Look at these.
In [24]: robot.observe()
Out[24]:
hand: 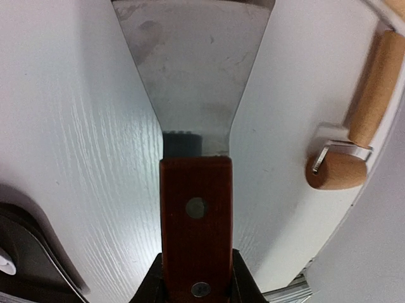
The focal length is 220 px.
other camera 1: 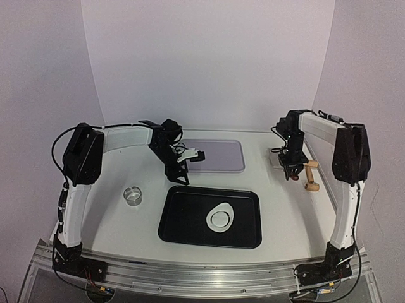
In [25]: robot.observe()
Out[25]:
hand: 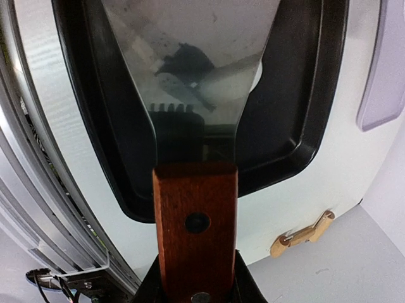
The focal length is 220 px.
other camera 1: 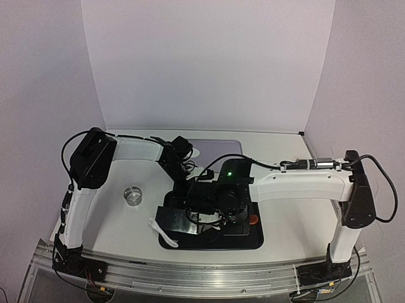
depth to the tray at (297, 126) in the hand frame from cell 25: 0.245 m.
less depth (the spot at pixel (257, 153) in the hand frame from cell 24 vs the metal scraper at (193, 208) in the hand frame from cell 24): The metal scraper at (193, 208) in the hand frame from cell 24.
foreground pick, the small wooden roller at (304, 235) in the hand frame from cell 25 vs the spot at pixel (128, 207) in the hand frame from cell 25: The spot at pixel (128, 207) in the hand frame from cell 25.
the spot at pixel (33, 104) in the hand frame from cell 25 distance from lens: 0.131 m.
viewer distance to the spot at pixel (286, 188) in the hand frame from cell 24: 0.176 m.
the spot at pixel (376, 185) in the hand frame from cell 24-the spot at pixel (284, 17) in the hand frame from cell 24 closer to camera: The spot at pixel (284, 17) in the hand frame from cell 24.
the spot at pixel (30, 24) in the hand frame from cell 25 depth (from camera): 0.099 m.
